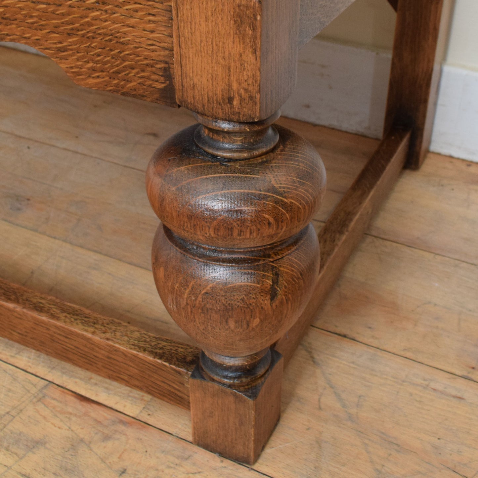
The camera depth at the square foot block at (x=236, y=413) is 94.9 cm.
In camera coordinates, the spot at pixel (x=329, y=313) has a depth of 117.3 cm.
The real-world distance between the bulbous turned leg at (x=235, y=265) and the square foot block at (x=236, y=413) is approximately 18.8 cm.
From where the picture was taken, the bulbous turned leg at (x=235, y=265) is about 83.4 cm away.
As the crow flies, the spot at pixel (x=428, y=63) to the spot at pixel (x=250, y=78) is 66.7 cm.
Of the two, the spot at pixel (x=250, y=78) and the spot at pixel (x=390, y=213), the one nearest the camera is the spot at pixel (x=250, y=78).
The camera depth at the spot at pixel (x=428, y=63) is 136.5 cm.
